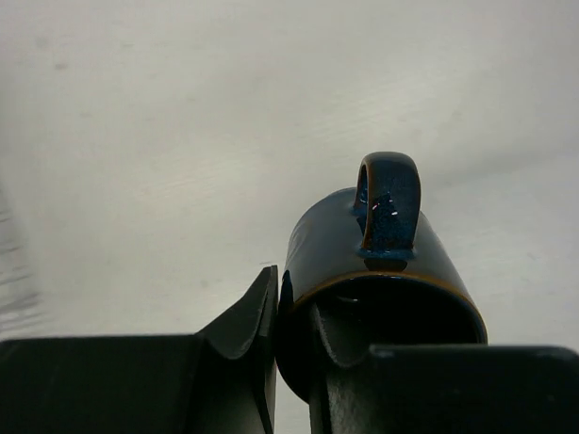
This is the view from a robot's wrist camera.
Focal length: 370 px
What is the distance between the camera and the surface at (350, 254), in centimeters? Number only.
10.7
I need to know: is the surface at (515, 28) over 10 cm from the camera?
Yes.
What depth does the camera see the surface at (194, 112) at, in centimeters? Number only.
30.1
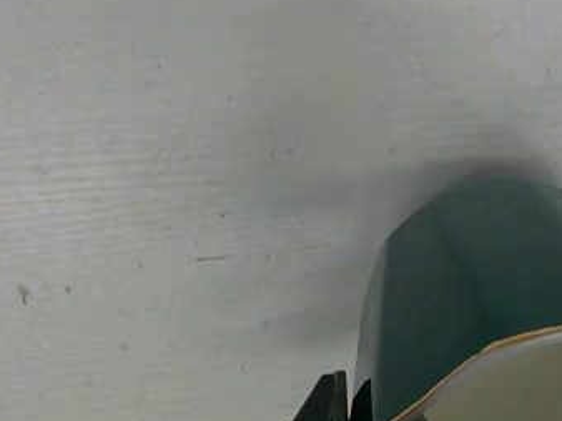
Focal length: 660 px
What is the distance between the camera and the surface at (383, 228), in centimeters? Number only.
20.3
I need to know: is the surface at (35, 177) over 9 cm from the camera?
Yes.
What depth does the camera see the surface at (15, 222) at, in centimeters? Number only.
21.0
